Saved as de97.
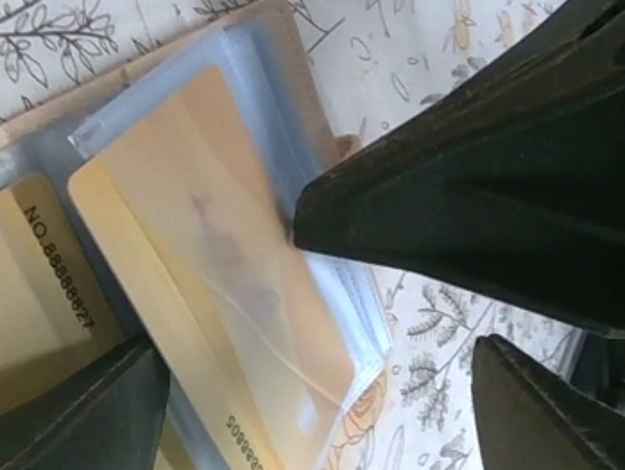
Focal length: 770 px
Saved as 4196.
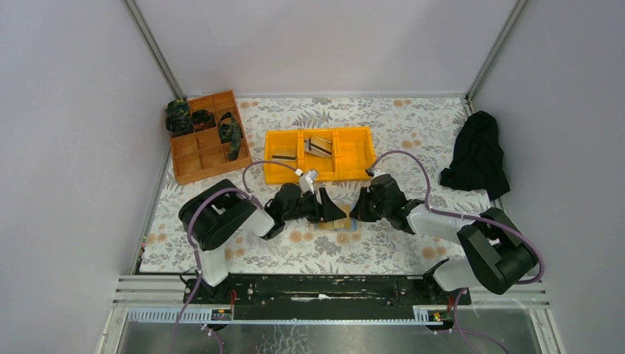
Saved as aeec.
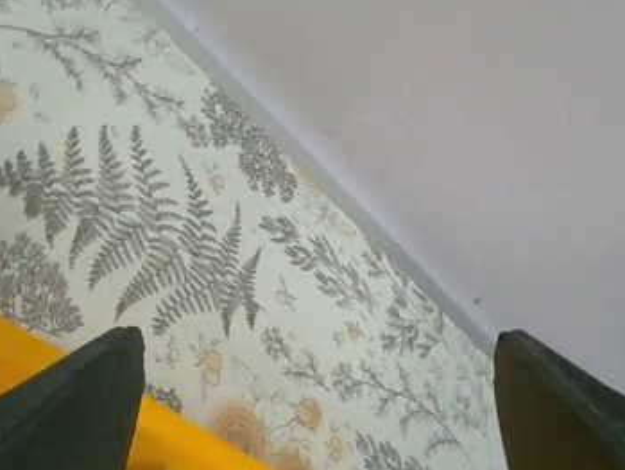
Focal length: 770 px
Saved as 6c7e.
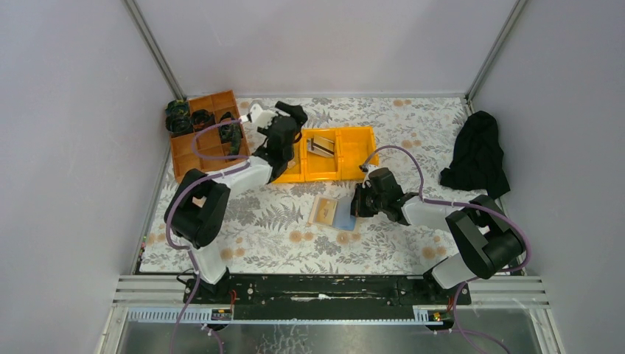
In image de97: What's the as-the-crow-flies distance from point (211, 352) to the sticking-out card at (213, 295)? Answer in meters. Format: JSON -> {"estimate_m": 0.011}
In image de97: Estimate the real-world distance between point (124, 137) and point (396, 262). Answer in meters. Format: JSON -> {"estimate_m": 0.068}
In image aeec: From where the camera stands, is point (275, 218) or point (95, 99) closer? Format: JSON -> {"estimate": "point (95, 99)"}
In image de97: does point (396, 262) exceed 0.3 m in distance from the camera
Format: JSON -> {"estimate": false}
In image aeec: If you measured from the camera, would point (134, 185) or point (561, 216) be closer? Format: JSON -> {"estimate": "point (134, 185)"}
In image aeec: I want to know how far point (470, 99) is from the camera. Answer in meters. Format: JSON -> {"estimate_m": 0.441}
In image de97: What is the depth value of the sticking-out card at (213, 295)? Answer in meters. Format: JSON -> {"estimate_m": 0.153}
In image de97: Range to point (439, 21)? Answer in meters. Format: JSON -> {"estimate_m": 0.270}
